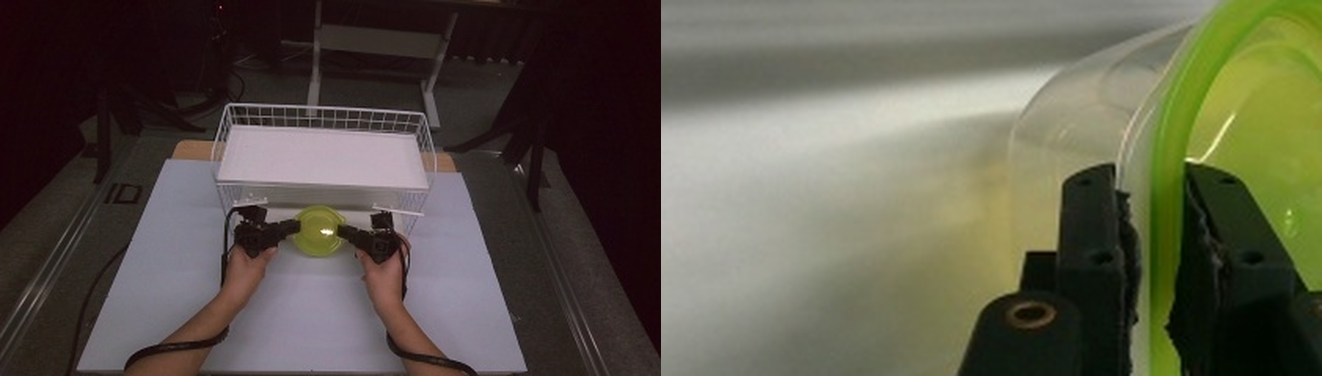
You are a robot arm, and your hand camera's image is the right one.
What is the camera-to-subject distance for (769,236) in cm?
14.9

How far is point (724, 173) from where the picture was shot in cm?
15.4

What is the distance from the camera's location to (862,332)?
144 millimetres

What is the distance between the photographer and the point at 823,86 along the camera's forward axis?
180mm

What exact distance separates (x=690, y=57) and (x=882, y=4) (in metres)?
0.062

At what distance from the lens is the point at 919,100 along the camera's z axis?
7.50 inches

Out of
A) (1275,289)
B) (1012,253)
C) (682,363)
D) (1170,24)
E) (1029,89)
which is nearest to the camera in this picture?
(1275,289)

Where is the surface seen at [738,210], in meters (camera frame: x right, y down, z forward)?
(-0.057, 0.005, 0.150)

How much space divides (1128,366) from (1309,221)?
0.101m

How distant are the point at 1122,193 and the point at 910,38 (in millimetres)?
125

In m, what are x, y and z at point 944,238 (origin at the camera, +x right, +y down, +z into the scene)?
(-0.012, 0.013, 0.166)

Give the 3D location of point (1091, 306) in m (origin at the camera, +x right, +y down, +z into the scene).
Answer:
(0.013, 0.015, 0.078)

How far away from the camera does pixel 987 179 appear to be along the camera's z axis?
0.183 m

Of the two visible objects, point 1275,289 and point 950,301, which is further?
point 950,301

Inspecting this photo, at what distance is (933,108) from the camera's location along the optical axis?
0.190 m

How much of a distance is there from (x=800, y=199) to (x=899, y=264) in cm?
2.8

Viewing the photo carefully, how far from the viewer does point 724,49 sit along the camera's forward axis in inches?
6.87

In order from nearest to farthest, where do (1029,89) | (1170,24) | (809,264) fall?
(809,264)
(1029,89)
(1170,24)

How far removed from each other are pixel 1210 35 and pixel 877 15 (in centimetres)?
13.0

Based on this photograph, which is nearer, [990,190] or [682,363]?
[682,363]

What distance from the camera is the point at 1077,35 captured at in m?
0.242

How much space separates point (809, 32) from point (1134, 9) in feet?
0.480

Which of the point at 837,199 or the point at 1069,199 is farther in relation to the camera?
the point at 837,199
